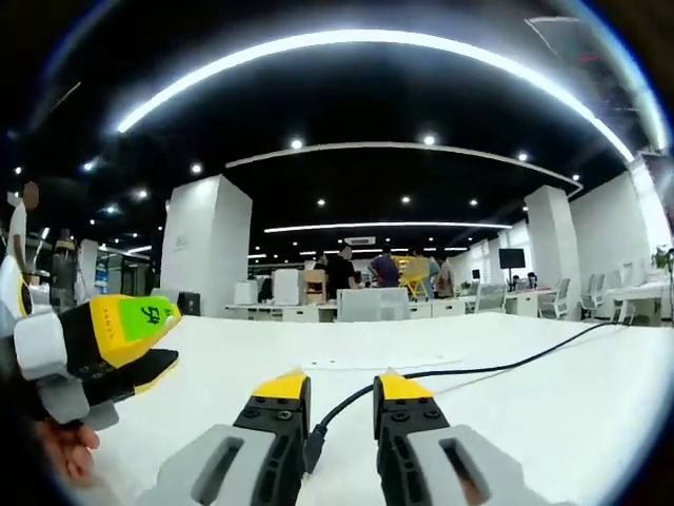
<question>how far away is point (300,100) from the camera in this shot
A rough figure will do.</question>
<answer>~2.0 m.</answer>
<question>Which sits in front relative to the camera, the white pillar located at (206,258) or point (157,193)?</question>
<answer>The white pillar located at (206,258).</answer>
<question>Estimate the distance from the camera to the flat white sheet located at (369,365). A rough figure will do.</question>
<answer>~0.4 m.</answer>
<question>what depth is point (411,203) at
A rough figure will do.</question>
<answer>~4.5 m.</answer>
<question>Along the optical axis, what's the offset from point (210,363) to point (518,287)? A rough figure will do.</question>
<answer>~2.7 m.</answer>
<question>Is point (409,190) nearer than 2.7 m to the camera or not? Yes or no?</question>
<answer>No.</answer>
